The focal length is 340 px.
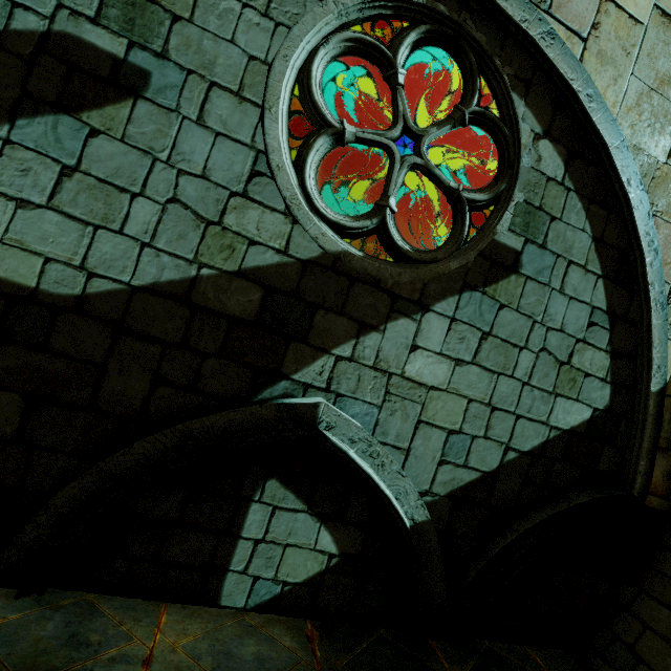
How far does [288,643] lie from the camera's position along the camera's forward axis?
122 inches

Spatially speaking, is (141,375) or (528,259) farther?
(528,259)

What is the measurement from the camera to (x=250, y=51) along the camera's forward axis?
3.11 metres

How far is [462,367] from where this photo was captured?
12.6 ft

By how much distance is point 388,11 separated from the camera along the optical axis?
3.47 meters

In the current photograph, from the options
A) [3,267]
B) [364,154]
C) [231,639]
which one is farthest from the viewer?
[364,154]

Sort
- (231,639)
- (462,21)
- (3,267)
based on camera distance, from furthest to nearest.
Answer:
(462,21)
(231,639)
(3,267)

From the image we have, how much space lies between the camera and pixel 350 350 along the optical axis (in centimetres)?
352

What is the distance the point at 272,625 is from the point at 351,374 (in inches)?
99.1

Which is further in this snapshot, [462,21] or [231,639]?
[462,21]

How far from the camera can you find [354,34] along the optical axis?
3.37 metres

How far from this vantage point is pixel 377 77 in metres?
9.17

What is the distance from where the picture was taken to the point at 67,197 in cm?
283

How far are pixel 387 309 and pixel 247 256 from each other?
59.7 inches

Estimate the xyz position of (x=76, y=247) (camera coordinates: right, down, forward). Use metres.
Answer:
(-2.22, -0.75, 2.87)

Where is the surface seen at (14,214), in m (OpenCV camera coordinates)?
(-2.64, -0.99, 2.76)

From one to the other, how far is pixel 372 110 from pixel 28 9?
333 inches

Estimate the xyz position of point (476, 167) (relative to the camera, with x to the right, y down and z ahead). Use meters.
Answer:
(3.97, -4.74, 9.45)

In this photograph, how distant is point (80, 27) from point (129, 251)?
1.84 meters

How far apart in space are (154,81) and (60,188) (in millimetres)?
1232

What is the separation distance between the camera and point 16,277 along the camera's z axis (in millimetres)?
2785

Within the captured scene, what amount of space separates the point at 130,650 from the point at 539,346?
489cm

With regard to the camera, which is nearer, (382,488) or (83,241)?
(83,241)
